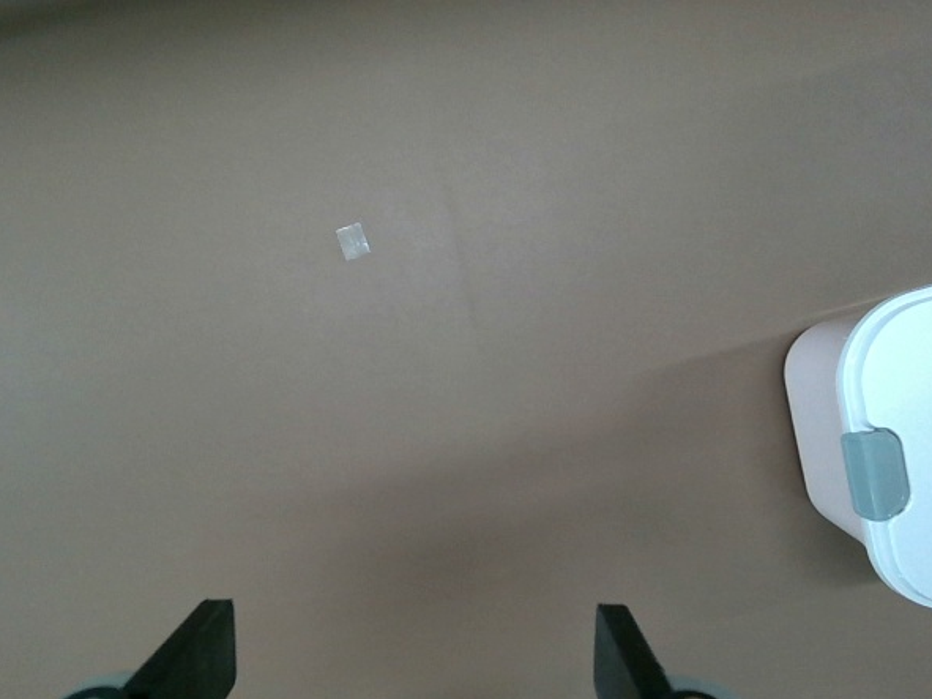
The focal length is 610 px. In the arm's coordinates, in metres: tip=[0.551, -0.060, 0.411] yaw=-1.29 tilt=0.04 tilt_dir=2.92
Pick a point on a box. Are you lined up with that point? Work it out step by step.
Box: pixel (891, 458)
Going straight down, the gripper lands at: (453, 398)
Error right in the image ≈ 0.314 m
Error up in the image ≈ -0.027 m
Image right, in the arm's axes = (cos(yaw), sin(yaw)) = (cos(-1.29), sin(-1.29)) = (0.277, -0.961)
Image up, in the arm's axes = (-sin(yaw), cos(yaw)) = (0.961, 0.277)
Move = error right · image right + error up · image up = 0.314 · (0.277, -0.961) + (-0.027) · (0.961, 0.277) = (0.061, -0.309) m
New position = tip + move = (0.551, -0.060) + (0.061, -0.309) = (0.612, -0.369) m
Length of the move = √(0.061² + (-0.309)²) = 0.315 m
Lined up (within 0.02 m)? 0.315 ≥ 0.02, so no
